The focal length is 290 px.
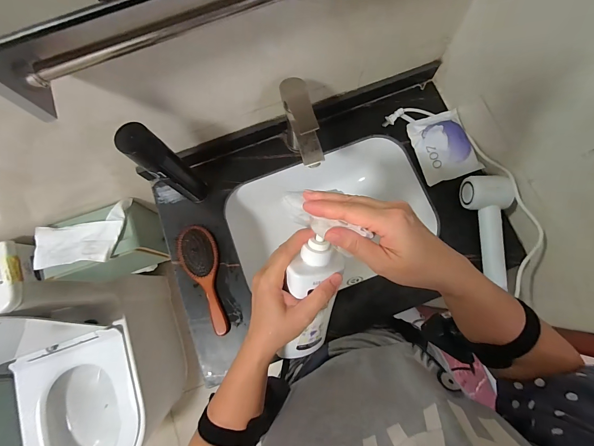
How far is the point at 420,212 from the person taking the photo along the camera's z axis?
2.109ft

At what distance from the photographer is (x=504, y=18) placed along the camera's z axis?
0.47 metres

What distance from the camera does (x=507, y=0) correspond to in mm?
452

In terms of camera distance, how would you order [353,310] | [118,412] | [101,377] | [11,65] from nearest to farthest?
1. [11,65]
2. [353,310]
3. [118,412]
4. [101,377]

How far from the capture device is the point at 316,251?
12.38 inches

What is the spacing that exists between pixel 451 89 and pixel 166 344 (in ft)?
4.35

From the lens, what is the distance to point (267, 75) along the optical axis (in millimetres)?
511

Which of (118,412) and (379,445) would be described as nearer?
(379,445)

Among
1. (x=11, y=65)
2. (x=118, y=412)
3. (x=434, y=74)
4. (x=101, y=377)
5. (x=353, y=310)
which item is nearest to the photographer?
(x=11, y=65)

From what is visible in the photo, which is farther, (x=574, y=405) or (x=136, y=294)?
(x=136, y=294)

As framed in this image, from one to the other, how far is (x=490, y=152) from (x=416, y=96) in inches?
8.50

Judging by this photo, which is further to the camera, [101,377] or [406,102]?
[101,377]

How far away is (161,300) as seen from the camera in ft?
3.88

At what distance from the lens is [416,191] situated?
63.9cm

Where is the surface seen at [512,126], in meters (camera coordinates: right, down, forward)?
(0.404, -0.182, 0.531)

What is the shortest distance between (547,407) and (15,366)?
137.6 cm

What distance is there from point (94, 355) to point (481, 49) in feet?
4.40

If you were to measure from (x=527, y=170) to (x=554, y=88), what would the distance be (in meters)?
0.15

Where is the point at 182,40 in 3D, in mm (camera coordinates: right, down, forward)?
(-161, -258, 410)

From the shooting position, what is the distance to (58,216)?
0.75 metres

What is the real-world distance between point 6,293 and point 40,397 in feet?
1.71

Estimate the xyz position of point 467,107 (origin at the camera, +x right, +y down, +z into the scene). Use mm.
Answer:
(369, -249, 615)

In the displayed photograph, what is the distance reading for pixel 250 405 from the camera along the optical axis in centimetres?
33.3
